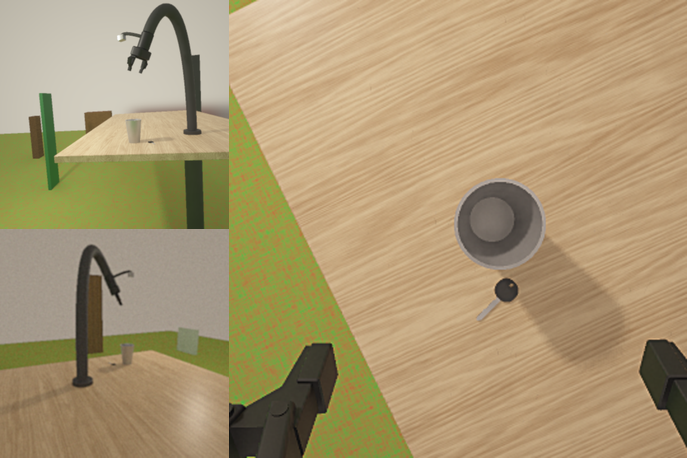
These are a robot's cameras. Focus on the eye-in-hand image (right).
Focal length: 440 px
Do you need to move left to be aligned with the key at x=501, y=295? Answer: no
What distance along the pointing axis separates the jaws from the cup at x=500, y=224? Answer: 30.4 centimetres
I need to center on the cup at x=500, y=224. Shift left or right? Answer: right
Is the key at x=501, y=295 beyond where the jaws end up after a 17 centimetres advance along their pointing direction? Answer: yes
